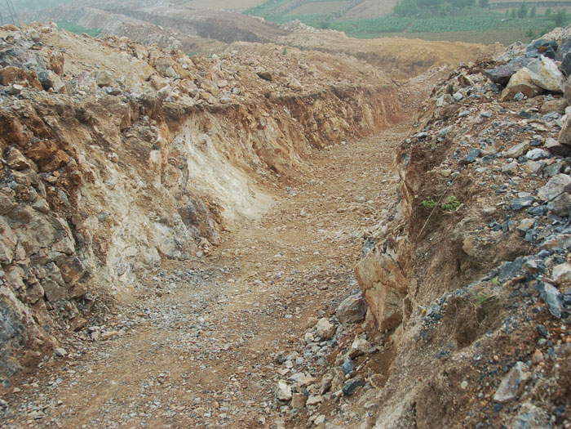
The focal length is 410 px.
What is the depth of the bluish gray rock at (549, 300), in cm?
352.7
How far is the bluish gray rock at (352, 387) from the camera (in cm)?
601.6
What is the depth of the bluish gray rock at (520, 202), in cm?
493.4
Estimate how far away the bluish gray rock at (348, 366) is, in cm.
653.1
